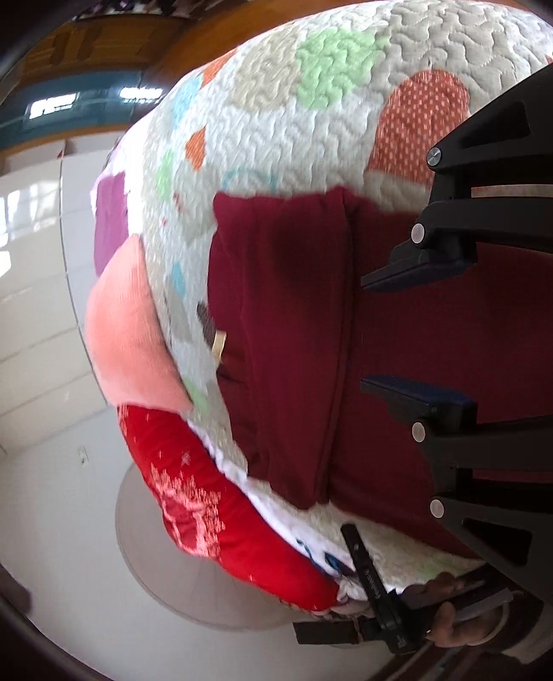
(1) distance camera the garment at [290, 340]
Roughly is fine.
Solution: 0.23 meters
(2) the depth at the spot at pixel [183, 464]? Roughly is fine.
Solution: 0.58 meters
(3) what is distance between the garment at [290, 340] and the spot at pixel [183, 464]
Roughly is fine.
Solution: 0.56 meters
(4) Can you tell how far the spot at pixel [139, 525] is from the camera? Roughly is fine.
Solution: 1.08 meters
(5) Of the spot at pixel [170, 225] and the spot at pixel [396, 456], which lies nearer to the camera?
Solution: the spot at pixel [396, 456]
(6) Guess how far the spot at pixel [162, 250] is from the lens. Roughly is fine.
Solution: 0.41 meters
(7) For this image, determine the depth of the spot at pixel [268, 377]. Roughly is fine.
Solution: 0.28 meters
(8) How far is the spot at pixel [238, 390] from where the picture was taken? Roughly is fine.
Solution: 0.36 meters
